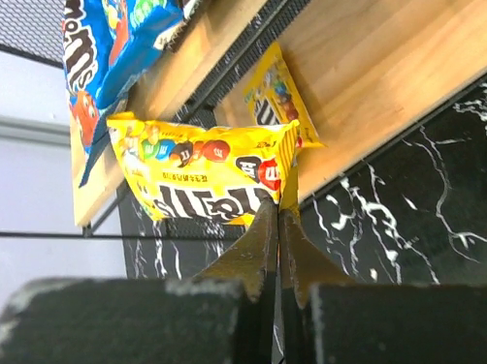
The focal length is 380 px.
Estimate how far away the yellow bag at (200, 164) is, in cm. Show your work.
True size ~ 3.6 cm
Endpoints: (198, 216), (203, 129)
Size in the image = sqrt((203 - 198)**2 + (216 - 129)**2) = 87 px
Depth = focal length * true size / size in the image = 380 * 3.6 / 87 = 15.7 cm
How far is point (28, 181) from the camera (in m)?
0.610
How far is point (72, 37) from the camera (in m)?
0.217
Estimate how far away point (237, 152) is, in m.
0.140
